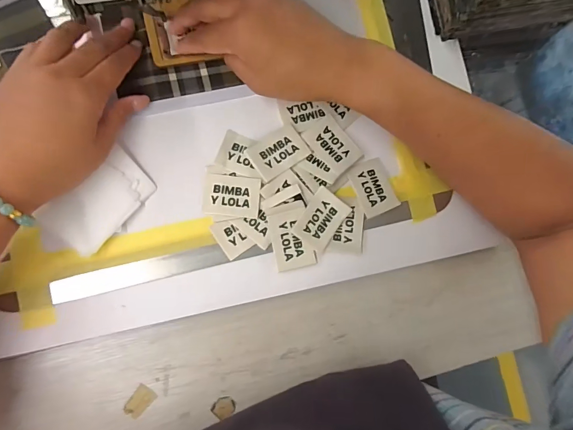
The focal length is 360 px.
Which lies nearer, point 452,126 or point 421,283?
point 452,126

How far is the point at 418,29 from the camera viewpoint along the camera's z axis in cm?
35.3

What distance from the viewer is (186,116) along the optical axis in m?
0.32

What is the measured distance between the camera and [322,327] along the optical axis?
328 millimetres

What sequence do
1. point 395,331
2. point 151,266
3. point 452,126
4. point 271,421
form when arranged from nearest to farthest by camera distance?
point 271,421
point 452,126
point 151,266
point 395,331

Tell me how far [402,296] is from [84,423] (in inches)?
11.76

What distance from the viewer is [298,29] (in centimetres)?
25.7

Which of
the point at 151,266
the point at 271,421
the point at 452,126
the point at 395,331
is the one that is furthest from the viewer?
the point at 395,331

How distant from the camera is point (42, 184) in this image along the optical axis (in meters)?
0.24

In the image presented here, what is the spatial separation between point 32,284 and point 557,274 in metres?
0.40

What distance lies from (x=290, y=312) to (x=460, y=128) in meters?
0.20

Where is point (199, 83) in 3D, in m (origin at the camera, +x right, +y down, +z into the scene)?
(-0.078, -0.116, 0.320)

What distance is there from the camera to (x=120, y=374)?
0.30 metres

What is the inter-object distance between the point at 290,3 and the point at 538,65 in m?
0.28

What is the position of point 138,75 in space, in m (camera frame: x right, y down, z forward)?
(-0.128, -0.121, 0.312)

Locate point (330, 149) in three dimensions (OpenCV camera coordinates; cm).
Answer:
(3.9, -5.9, 32.1)

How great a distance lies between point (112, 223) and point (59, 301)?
73 millimetres

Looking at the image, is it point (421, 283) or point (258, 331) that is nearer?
point (258, 331)

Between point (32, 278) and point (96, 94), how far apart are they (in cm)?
15.1

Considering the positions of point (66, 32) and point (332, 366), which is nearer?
point (66, 32)

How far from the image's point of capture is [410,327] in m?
0.35

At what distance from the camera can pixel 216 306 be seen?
12.27 inches

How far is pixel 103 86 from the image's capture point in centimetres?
27.0
